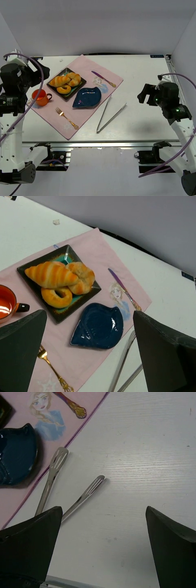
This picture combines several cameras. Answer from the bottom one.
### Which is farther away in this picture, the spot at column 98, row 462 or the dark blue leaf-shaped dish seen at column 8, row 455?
The dark blue leaf-shaped dish seen at column 8, row 455.

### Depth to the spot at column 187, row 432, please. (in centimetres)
30 centimetres.

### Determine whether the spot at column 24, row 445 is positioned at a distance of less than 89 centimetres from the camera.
Yes.

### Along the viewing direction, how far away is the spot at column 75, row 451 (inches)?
15 inches.

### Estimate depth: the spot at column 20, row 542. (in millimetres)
85 millimetres.

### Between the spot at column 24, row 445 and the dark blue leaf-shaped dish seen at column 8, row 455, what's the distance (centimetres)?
6 centimetres.

